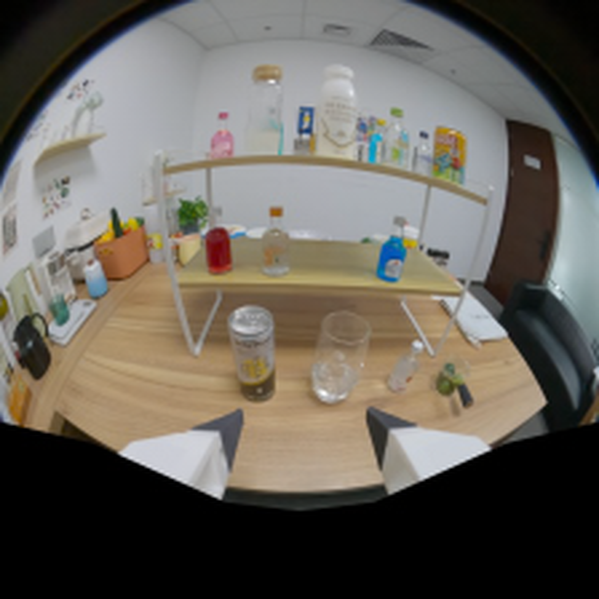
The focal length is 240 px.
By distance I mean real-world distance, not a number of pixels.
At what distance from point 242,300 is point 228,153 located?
34.6 centimetres

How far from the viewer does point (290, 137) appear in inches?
64.64

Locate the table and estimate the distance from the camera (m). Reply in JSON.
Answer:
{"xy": [148, 389], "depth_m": 0.319}

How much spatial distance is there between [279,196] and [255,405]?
6.428 feet

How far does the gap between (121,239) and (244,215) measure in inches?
62.57

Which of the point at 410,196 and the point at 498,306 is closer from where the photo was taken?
the point at 410,196

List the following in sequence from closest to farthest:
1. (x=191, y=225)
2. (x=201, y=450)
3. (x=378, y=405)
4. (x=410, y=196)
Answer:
1. (x=201, y=450)
2. (x=378, y=405)
3. (x=191, y=225)
4. (x=410, y=196)

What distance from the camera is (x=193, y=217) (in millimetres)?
1317

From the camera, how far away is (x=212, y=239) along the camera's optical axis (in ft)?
0.997

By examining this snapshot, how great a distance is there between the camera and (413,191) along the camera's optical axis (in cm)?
190.1

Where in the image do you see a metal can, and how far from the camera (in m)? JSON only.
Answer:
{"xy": [252, 354], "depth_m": 0.271}

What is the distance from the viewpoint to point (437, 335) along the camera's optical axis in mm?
481

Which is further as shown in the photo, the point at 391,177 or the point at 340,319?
the point at 391,177

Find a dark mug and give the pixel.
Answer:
[30,351]

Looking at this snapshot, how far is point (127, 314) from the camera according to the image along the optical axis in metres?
0.483

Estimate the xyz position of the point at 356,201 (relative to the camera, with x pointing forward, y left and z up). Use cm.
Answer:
(198.4, -53.0, 92.0)

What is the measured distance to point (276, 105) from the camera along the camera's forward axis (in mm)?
209

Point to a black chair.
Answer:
(554, 348)

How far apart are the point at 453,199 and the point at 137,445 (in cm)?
275.9

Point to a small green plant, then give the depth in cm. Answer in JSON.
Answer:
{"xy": [193, 212], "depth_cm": 130.5}

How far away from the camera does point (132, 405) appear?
0.284 meters

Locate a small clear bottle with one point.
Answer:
(405,367)

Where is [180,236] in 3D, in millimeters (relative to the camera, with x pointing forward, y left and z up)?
(700, 405, 220)
